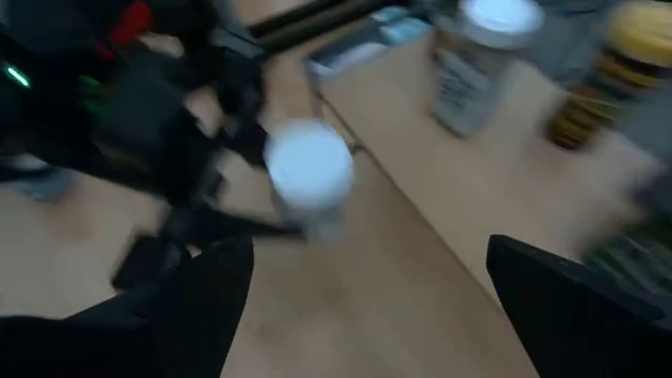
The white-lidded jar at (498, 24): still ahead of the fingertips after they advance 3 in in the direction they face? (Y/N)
Y.
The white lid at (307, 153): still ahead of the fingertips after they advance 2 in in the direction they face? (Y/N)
Y.
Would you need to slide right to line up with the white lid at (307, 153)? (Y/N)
N.
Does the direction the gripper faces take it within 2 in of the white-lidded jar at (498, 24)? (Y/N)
N.
